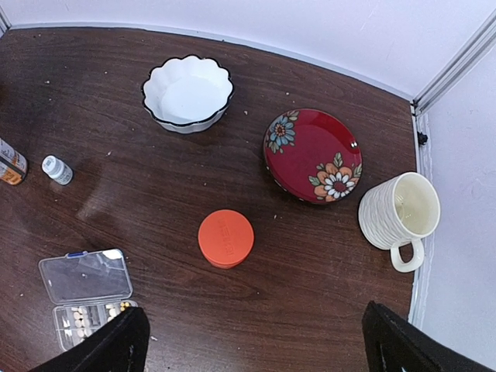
1. Interpolating halfway from the orange cap located at (226, 236) toward the small white bottle located at (54, 167), is the new point to the left or right of where you started?
left
2. To shove the small white bottle located at (54, 167) toward the middle of the image, which side of it do you press on, right or left?
left
